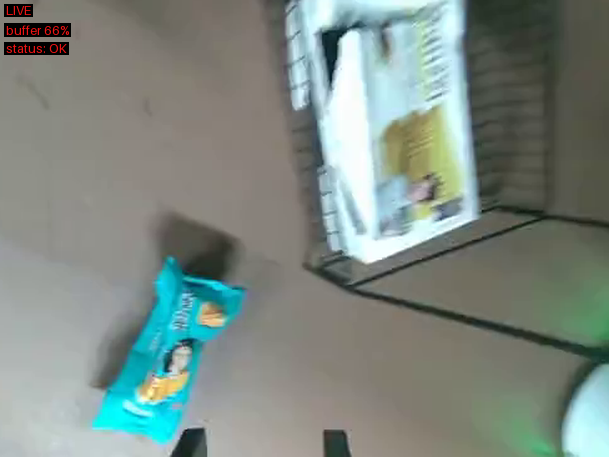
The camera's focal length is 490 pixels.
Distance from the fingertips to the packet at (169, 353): 149 millimeters.
